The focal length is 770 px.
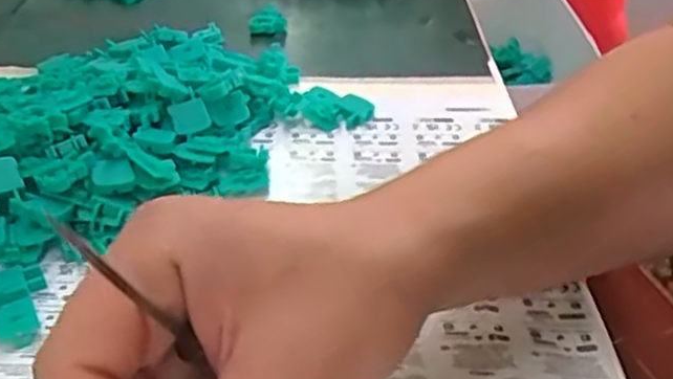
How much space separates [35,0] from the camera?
23.07 inches

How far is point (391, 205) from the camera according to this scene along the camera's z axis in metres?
0.230

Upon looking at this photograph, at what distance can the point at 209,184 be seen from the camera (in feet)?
1.256

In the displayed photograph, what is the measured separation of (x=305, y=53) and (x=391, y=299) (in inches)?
13.21

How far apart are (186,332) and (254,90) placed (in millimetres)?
263

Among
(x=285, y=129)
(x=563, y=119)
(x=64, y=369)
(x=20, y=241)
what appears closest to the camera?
(x=64, y=369)

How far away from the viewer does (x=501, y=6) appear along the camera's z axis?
930 mm

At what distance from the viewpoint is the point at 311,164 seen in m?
0.414

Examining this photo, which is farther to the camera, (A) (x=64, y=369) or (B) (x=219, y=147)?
(B) (x=219, y=147)

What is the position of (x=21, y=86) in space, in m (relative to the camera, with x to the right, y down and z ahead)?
(-0.189, -0.062, 0.451)

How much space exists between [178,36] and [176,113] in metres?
0.081

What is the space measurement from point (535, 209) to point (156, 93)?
8.53 inches

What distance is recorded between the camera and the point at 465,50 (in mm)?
528

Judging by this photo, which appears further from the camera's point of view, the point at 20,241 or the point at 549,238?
the point at 20,241

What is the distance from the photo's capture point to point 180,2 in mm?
608

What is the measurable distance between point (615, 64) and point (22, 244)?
0.895 feet

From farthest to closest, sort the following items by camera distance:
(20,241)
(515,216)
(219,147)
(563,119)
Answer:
(219,147), (20,241), (563,119), (515,216)

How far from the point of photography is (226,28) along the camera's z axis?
583mm

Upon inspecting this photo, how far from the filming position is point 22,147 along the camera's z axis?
0.358 meters

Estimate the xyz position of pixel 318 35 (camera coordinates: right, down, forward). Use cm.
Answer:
(-1.3, -11.1, 55.4)

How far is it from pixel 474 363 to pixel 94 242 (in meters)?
0.176

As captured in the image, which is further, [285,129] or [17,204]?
[285,129]

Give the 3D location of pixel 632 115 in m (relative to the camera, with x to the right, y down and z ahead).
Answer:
(0.116, -0.029, 0.311)
